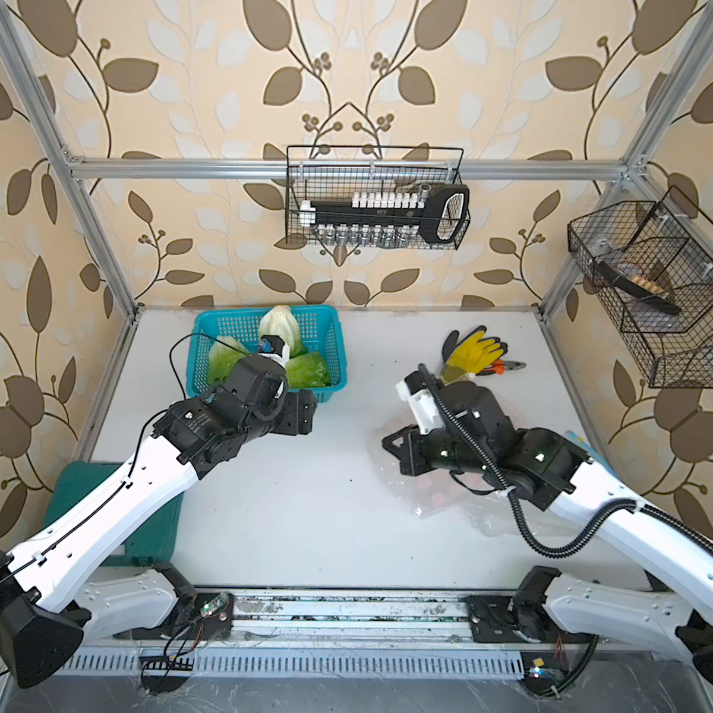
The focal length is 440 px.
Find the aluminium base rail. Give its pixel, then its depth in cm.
(348, 637), 74.7 cm
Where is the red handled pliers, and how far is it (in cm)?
(498, 366), 107.8 cm
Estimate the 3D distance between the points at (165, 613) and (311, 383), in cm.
49.9
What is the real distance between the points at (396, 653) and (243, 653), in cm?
25.3
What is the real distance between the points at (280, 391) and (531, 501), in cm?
35.5
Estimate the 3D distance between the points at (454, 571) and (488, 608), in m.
0.075
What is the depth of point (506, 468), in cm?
50.9
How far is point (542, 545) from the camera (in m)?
0.458
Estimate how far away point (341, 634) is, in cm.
74.4
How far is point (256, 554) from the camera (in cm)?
114.8
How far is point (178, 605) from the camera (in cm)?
64.1
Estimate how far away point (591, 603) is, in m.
0.575
